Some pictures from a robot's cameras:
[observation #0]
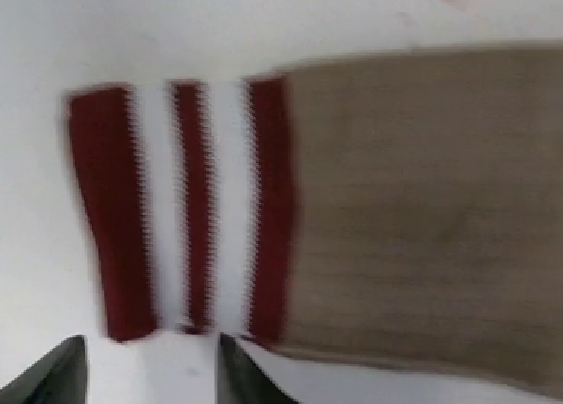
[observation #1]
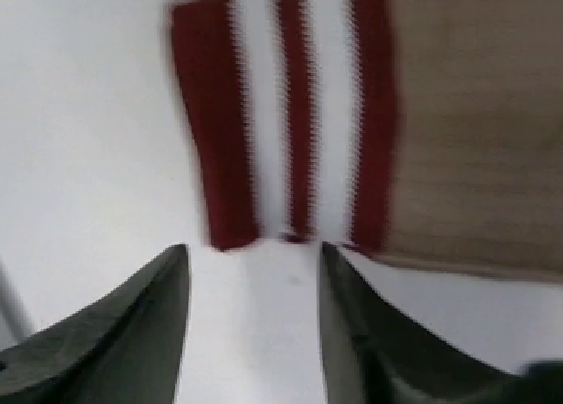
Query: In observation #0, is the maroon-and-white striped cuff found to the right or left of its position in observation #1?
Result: Left.
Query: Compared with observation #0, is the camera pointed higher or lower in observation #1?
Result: Lower.
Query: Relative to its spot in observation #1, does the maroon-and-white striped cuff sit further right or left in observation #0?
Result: Left.
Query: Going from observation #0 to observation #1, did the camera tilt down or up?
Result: Down.
